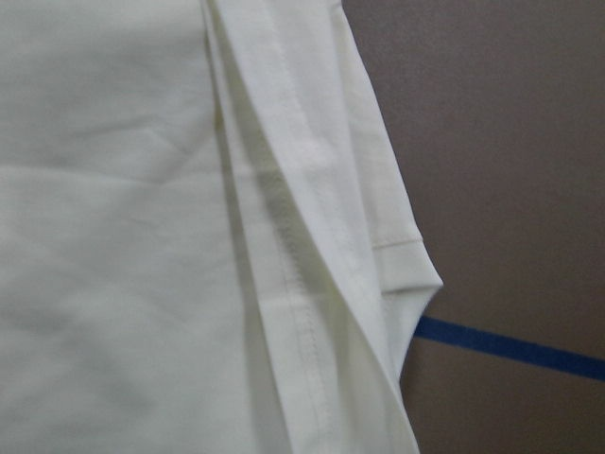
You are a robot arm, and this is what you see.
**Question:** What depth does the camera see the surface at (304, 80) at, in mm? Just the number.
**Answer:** 183

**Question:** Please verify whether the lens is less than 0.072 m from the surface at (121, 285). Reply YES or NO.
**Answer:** NO

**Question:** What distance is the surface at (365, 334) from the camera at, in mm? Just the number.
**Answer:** 181

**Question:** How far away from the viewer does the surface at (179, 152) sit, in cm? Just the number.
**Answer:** 17.8

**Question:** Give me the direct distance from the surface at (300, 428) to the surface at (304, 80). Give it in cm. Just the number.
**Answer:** 14.4

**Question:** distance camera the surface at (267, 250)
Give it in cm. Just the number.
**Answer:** 18.2

